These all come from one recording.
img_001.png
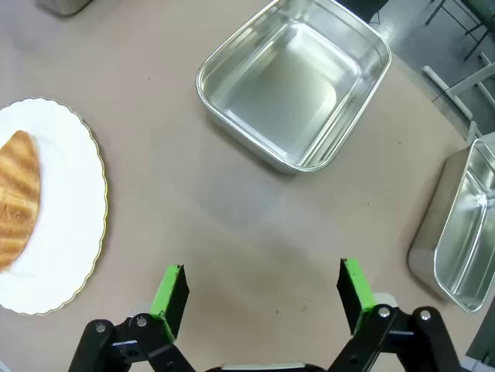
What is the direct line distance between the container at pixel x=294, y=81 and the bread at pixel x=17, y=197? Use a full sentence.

Between the container at pixel x=294, y=81 and the bread at pixel x=17, y=197, the distance is 29.7 cm.

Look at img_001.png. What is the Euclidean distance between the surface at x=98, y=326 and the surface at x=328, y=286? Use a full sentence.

The distance from the surface at x=98, y=326 to the surface at x=328, y=286 is 22.0 cm.

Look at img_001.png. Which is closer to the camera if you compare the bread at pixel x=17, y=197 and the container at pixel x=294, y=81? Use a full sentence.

For the bread at pixel x=17, y=197 versus the container at pixel x=294, y=81, closer to the camera is the bread.

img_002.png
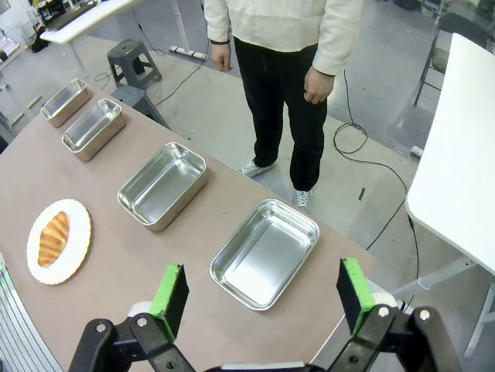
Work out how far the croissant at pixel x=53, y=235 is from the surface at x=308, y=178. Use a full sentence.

The distance separating the croissant at pixel x=53, y=235 and the surface at x=308, y=178 is roughly 118.0 cm.

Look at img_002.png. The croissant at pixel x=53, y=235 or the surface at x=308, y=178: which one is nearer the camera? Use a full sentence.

Comparing the croissant at pixel x=53, y=235 and the surface at x=308, y=178, the smaller distance from the camera belongs to the croissant at pixel x=53, y=235.

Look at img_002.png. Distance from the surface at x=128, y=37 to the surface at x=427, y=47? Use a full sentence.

The vector from the surface at x=427, y=47 to the surface at x=128, y=37 has a length of 351.1 cm.

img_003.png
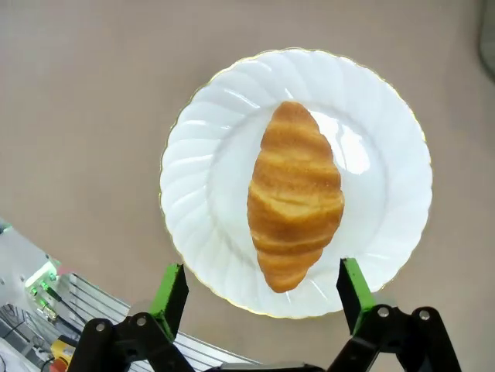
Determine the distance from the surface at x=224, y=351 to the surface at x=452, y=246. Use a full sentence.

The distance of the surface at x=224, y=351 from the surface at x=452, y=246 is about 27.2 cm.

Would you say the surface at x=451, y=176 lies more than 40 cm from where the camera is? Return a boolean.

False

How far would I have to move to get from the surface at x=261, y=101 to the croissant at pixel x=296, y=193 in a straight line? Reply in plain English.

Straight-line distance, the surface at x=261, y=101 to the croissant at pixel x=296, y=193: 7.4 cm.

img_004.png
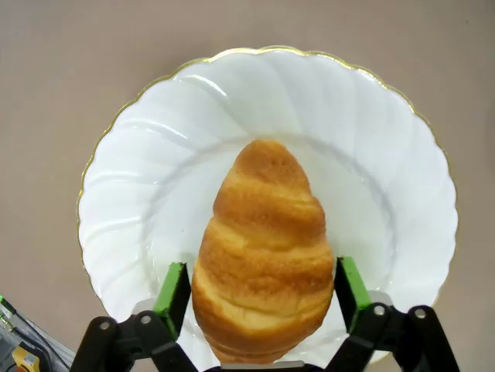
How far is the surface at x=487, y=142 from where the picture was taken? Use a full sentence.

Measured from the camera, the surface at x=487, y=142 is 12.3 cm away.

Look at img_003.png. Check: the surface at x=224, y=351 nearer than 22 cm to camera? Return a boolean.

False

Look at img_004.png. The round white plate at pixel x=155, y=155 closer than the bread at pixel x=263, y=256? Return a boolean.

False

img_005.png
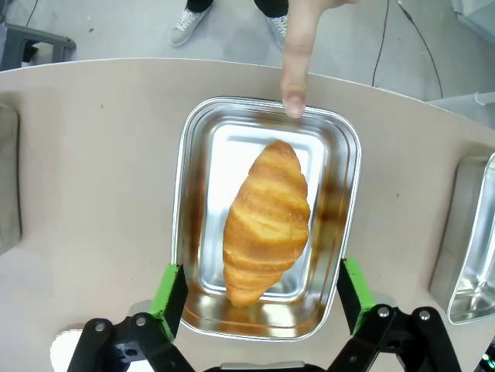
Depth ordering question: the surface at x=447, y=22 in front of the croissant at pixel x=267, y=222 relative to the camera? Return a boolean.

False

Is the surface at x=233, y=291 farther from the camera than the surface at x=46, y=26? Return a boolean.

False

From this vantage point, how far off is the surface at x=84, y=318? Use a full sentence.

Along the camera's viewing axis, the surface at x=84, y=318 is 27.4 cm out.

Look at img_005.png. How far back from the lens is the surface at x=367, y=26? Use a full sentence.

Relative to the camera, the surface at x=367, y=26 sits at a depth of 103.5 cm.

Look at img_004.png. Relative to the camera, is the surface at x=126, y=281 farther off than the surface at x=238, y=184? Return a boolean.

True

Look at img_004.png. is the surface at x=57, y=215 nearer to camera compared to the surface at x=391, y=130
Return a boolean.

False

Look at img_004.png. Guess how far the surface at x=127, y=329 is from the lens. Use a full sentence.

Looking through the camera, the surface at x=127, y=329 is about 9.0 cm away.

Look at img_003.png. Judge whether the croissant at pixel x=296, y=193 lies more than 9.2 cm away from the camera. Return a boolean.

True

